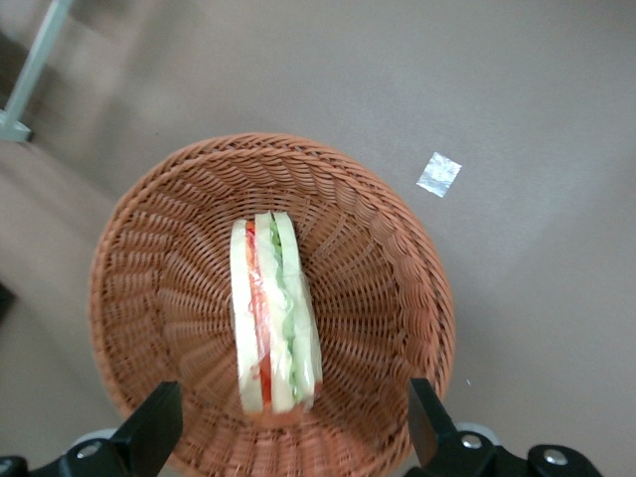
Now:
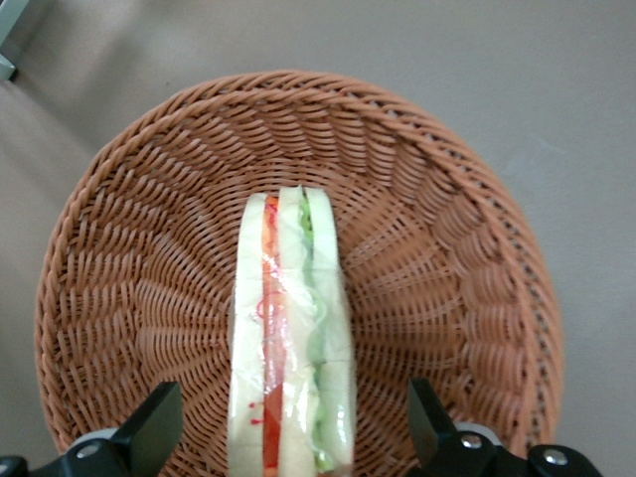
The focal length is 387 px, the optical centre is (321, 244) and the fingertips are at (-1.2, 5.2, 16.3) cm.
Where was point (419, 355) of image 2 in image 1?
[369, 322]
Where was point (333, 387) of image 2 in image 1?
[301, 350]
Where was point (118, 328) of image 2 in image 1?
[149, 327]
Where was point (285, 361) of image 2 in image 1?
[270, 339]
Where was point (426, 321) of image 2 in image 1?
[372, 297]
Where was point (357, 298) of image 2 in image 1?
[320, 287]
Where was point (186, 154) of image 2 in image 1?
[182, 195]
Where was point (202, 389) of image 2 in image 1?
[217, 363]
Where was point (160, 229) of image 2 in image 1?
[169, 249]
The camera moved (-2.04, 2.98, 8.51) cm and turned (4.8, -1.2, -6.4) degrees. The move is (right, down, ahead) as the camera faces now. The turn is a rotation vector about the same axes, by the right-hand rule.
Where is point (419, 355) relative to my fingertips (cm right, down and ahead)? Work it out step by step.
In image 1: (369, 322)
Lens distortion: small
Without the rotation = (369, 322) rotated by (-4.8, 1.2, 6.4) degrees = (367, 362)
Parallax in x = 367 − 419 = -52 px
Pixels from centre = 367 − 321 = 46 px
Depth = (focal length × move right − pixels from centre × move ahead) / parallax = (387 × (-2.04) − 46 × 8.51) / (-52) = (-789.48 − 391.46) / (-52) = -1180.94 / (-52) = 22.7 cm
Right of the camera = (x − centre x) × depth / focal length = (419 − 321) × 22.7 / 387 = 5.7 cm
Down from the camera = (y − centre y) × depth / focal length = (355 − 244) × 22.7 / 387 = 6.5 cm
From the fingertips = (right, down, depth) − fingertips = (5.7, 6.5, 22.7) − (-1.2, 5.2, 16.3) = (6.9, 1.3, 6.4) cm
Would the fingertips close on that exact spot? no
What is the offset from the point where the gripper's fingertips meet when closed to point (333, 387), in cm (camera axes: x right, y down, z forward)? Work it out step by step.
In image 1: (301, 350)
Lens distortion: small
Without the rotation = (301, 350) rotated by (-4.8, 1.2, 6.4) degrees = (295, 383)
Parallax in x = 295 − 333 = -38 px
Pixels from centre = 295 − 321 = -26 px
Depth = (focal length × move right − pixels from centre × move ahead) / parallax = (387 × (-2.04) − (-26) × 8.51) / (-38) = (-789.48 − (-221.26)) / (-38) = -568.22 / (-38) = 15.0 cm
Right of the camera = (x − centre x) × depth / focal length = (333 − 321) × 15.0 / 387 = 0.5 cm
Down from the camera = (y − centre y) × depth / focal length = (387 − 244) × 15.0 / 387 = 5.5 cm
From the fingertips = (right, down, depth) − fingertips = (0.5, 5.5, 15.0) − (-1.2, 5.2, 16.3) = (1.7, 0.3, -1.3) cm
Would the fingertips close on that exact spot? yes
